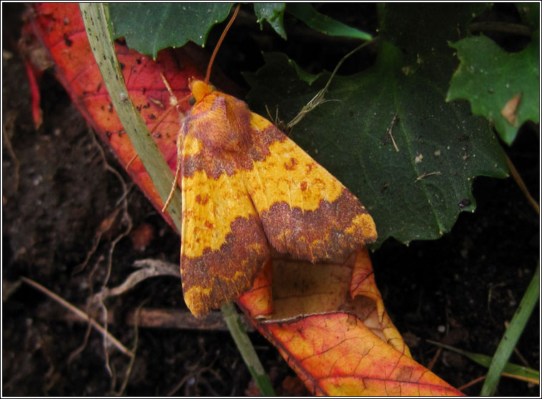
What's the range from the camera to the red autumn leaf @ (340, 331)?
A. 13 cm B. 6 cm C. 27 cm

B

Work out how far the small stick @ (79, 314) is from the camera's viewpoint.
A. 4 cm B. 7 cm C. 13 cm

B

